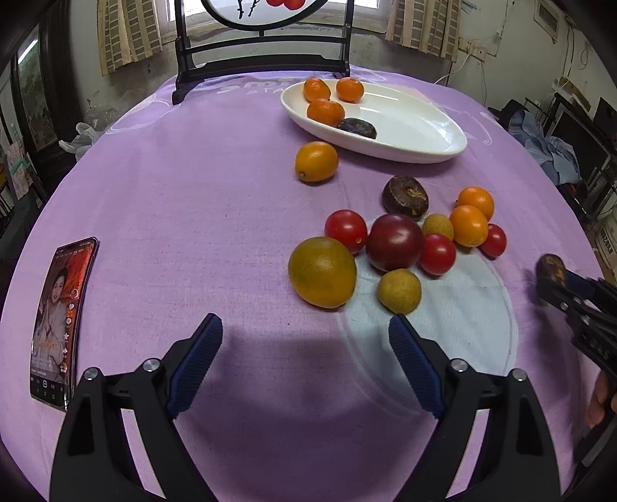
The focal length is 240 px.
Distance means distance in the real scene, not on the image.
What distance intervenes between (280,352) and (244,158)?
190mm

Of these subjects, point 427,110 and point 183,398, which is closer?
point 183,398

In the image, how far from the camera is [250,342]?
0.129 meters

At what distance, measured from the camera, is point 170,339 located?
0.410 feet

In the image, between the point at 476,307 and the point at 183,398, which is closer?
the point at 183,398

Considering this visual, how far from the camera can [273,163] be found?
22.0 centimetres

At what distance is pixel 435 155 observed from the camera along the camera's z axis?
193mm

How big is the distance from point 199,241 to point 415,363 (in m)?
0.160

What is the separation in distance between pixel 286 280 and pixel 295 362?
5.2cm

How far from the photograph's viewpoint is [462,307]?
0.470 ft

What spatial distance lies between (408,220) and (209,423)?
0.172m

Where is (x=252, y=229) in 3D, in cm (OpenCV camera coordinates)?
(-3.9, -1.9, 17.4)

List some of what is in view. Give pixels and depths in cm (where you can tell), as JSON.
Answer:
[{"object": "lone orange", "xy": [316, 161], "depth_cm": 18.7}, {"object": "phone", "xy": [62, 320]}, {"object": "dark plum", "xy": [393, 243], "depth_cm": 13.5}]

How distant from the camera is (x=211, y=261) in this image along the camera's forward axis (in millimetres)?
157

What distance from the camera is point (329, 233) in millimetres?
154

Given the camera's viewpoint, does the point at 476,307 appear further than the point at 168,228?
No

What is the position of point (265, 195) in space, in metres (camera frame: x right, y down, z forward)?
(-0.034, -0.050, 0.195)

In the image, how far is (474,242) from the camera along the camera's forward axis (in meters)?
0.155
